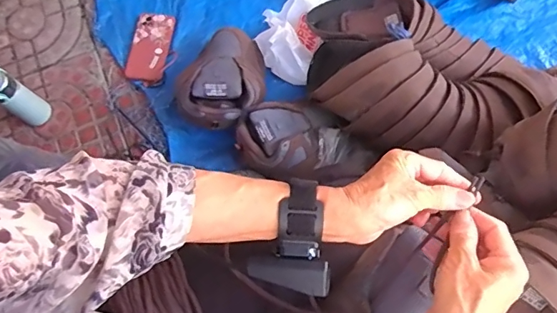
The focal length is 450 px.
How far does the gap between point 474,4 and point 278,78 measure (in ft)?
1.60

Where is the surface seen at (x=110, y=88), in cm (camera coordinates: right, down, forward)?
(-35.9, -14.5, 95.9)

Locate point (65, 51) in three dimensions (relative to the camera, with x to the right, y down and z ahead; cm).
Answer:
(-47.9, -23.7, 100.8)

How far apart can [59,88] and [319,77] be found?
1.841 feet

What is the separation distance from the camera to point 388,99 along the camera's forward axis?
741 mm

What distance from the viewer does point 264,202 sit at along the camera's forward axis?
0.35m

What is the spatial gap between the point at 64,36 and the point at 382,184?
924 millimetres

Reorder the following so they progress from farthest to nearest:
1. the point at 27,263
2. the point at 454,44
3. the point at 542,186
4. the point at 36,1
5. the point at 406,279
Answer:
the point at 36,1 → the point at 454,44 → the point at 542,186 → the point at 406,279 → the point at 27,263

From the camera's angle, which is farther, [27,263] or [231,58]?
[231,58]

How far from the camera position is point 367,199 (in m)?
0.35

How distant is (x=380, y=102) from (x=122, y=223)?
0.53m

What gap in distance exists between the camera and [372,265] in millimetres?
431

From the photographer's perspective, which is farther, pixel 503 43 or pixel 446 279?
pixel 503 43

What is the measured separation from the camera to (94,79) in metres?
0.96

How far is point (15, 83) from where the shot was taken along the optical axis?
845 millimetres

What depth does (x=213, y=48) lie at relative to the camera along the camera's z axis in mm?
897

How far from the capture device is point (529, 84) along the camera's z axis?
718mm

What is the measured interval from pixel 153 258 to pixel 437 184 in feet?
0.79

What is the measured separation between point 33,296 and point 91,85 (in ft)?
2.44

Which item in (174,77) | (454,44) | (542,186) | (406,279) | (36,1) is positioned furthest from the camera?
(36,1)

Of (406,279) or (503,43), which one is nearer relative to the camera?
(406,279)

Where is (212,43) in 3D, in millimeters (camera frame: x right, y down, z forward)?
(-137, -234, 921)

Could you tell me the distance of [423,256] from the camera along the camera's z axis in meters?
0.42
